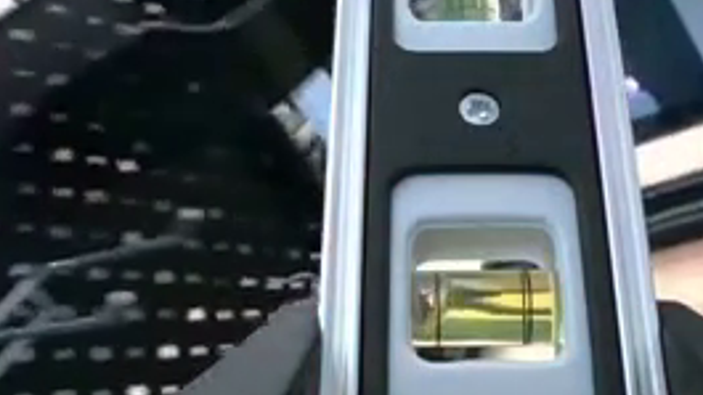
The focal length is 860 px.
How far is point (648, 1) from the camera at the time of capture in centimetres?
228.9

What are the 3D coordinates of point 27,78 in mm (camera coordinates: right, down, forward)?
(-142, -53, 392)

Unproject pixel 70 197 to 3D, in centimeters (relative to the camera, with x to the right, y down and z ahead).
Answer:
(-12.4, 0.0, 39.4)

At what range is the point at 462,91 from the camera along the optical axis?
0.112 meters

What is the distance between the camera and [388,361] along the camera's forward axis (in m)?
0.095

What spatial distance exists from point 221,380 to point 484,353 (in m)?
0.030

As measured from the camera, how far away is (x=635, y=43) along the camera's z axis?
2403 millimetres

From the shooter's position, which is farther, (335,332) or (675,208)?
(675,208)

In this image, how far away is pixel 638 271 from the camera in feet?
0.319

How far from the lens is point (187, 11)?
0.431 m

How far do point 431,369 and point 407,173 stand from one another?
1.01 inches

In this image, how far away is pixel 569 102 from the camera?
109 mm

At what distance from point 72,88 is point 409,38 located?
303 mm

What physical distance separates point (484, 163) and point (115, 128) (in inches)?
13.10

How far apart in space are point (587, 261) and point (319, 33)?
0.916 ft

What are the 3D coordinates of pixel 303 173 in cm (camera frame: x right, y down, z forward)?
(-2.6, -1.4, 50.3)

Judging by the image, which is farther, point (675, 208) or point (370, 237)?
point (675, 208)

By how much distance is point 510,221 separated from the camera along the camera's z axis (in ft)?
0.337

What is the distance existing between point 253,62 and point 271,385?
0.266 meters

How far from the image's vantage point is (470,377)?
9.3 centimetres

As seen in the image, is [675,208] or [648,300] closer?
[648,300]
